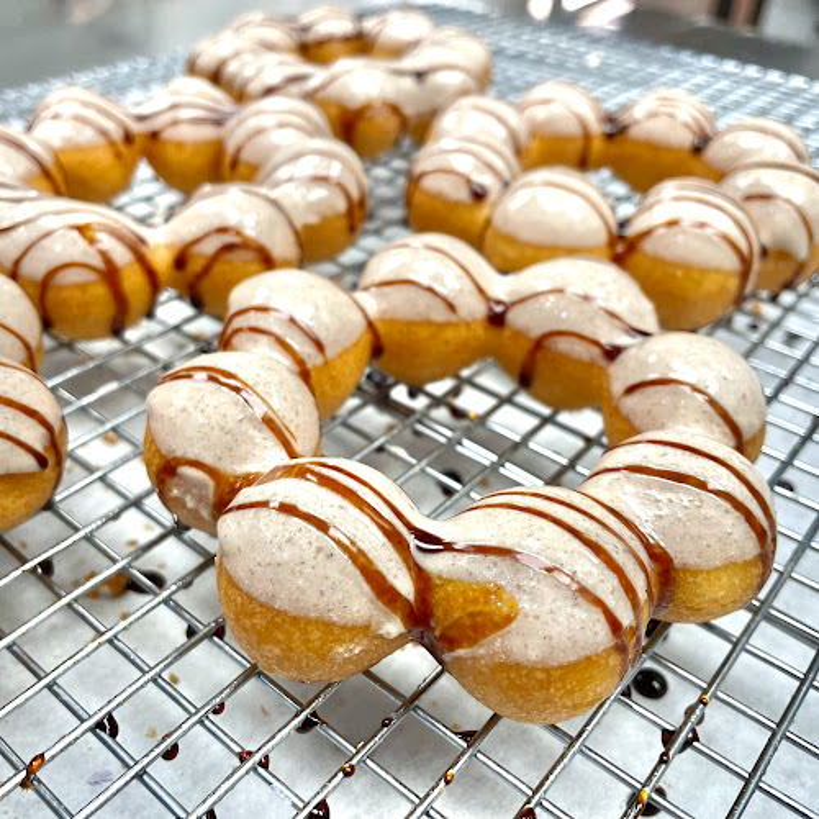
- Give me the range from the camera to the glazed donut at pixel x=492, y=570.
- 7.6 in
